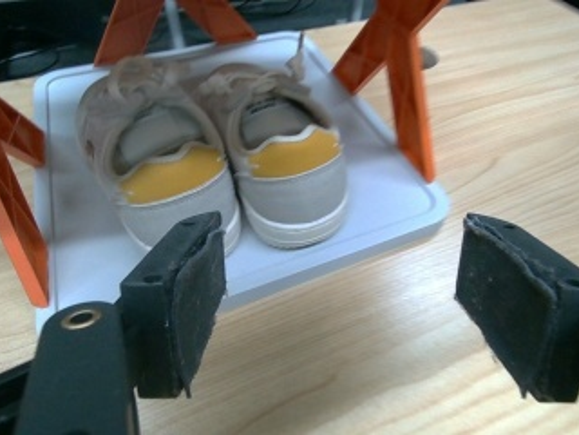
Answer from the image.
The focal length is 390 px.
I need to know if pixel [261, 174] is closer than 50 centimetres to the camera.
yep
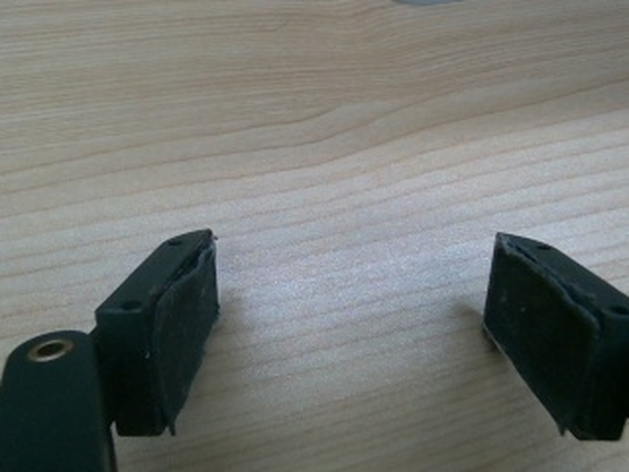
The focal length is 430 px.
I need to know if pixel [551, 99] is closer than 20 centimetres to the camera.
yep
